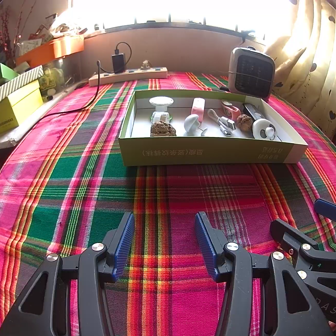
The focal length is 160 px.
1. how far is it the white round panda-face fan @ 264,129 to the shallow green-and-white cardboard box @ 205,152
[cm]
11.4 cm.
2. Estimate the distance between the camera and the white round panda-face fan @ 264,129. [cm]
19.2 cm.
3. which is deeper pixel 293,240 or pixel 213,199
Pixel 213,199.
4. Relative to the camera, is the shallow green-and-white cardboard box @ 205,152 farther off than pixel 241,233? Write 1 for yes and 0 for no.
1
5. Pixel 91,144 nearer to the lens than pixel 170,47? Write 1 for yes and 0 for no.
1
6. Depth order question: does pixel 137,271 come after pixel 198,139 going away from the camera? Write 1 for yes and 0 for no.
0
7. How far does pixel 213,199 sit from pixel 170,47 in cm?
63.1 cm.
